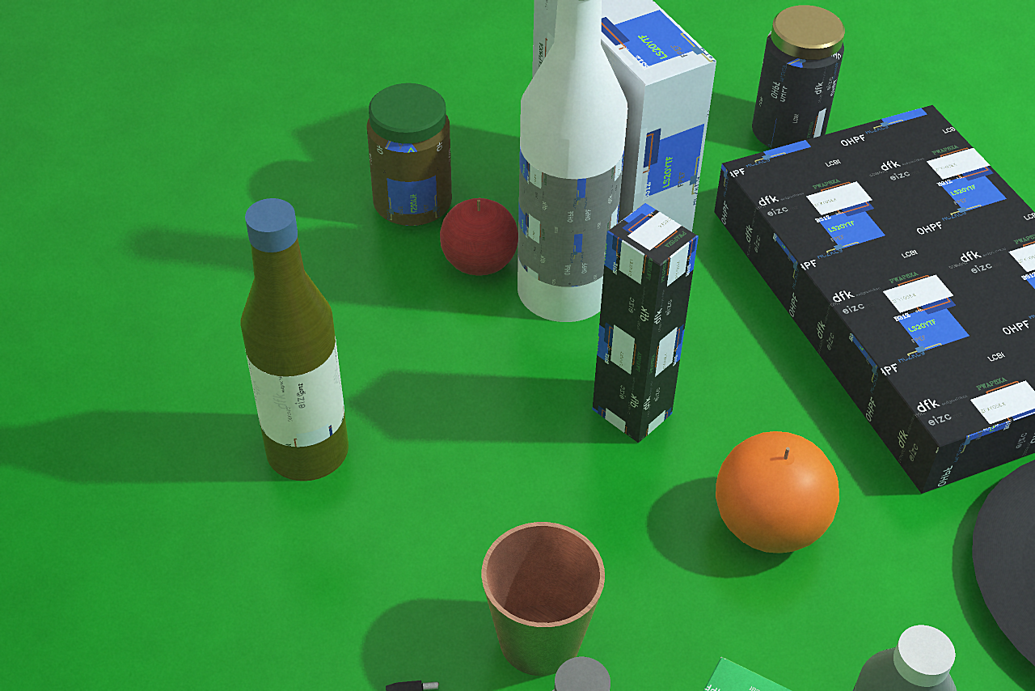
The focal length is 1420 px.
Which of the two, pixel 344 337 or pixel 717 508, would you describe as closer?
pixel 717 508

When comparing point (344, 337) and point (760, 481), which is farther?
point (344, 337)

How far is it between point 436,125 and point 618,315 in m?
0.254

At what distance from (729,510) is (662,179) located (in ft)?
0.891

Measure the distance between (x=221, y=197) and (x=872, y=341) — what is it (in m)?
0.554

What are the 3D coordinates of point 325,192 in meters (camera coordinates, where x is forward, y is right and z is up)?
(1.219, -0.164, 0.131)

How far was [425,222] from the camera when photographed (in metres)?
1.186

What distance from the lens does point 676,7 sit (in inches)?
55.30

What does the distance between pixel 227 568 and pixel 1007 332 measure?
23.00 inches

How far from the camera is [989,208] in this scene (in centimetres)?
113.4

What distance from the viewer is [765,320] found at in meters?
1.127

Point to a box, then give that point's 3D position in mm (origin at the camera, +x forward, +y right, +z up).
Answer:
(642, 320), at (952, 84, 17)

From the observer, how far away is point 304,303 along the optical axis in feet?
2.969

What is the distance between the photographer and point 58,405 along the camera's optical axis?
1.060m

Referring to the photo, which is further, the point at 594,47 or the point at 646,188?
the point at 646,188

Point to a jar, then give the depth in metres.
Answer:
(409, 154), 1.127 metres

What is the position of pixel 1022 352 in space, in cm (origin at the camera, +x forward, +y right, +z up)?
(103.2, 36.6, -0.5)

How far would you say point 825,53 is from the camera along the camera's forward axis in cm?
117.9

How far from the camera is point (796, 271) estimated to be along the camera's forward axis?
109.9 centimetres
